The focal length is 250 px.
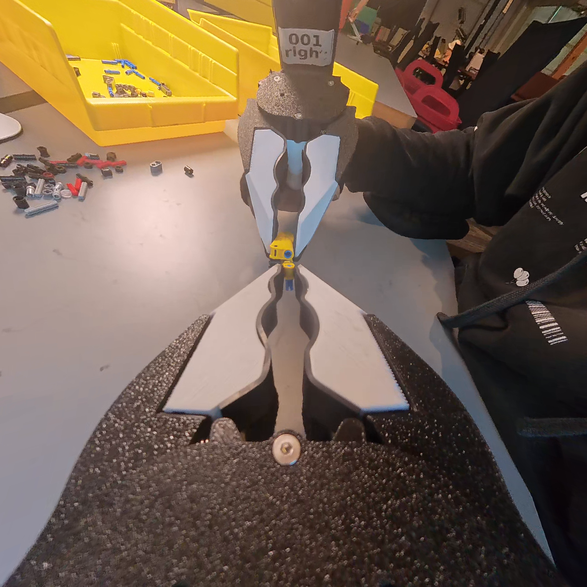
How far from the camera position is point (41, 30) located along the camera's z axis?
0.215m

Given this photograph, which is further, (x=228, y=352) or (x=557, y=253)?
(x=557, y=253)

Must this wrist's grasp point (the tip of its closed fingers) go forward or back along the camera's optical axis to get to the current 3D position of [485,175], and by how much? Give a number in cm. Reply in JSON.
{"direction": "forward", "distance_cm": 15.8}

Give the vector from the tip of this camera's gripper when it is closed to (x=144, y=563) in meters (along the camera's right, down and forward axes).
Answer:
(-0.023, 0.056, -0.114)

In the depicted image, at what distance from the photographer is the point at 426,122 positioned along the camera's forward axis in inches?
34.14

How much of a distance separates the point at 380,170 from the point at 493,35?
614.5 centimetres

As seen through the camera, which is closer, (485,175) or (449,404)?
(449,404)

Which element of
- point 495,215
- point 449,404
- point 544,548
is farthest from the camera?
point 495,215

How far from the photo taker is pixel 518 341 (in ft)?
0.636

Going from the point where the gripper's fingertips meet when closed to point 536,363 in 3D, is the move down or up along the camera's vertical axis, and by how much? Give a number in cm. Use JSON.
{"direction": "down", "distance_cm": 6.6}

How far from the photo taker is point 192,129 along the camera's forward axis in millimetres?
353

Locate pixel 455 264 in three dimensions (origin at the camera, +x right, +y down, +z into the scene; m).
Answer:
(0.232, -0.042, 0.354)

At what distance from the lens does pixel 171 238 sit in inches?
9.35

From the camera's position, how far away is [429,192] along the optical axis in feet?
1.135

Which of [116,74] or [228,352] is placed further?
[116,74]

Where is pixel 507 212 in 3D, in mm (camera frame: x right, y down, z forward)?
(281, -107, 324)

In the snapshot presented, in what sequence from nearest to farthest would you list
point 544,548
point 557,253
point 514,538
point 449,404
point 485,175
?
point 514,538 → point 449,404 → point 544,548 → point 557,253 → point 485,175

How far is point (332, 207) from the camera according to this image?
1.176 ft

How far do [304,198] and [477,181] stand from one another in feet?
0.936

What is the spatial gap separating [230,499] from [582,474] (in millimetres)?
243

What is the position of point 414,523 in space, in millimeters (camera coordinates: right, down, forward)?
(21, 39, 42)

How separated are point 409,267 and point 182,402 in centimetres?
31.8

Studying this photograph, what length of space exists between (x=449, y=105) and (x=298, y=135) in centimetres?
98.7

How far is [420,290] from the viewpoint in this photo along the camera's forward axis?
0.297m

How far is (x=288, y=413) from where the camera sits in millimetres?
172

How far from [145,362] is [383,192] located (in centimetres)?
35.4

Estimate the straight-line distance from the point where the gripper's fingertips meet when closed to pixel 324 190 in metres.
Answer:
0.068
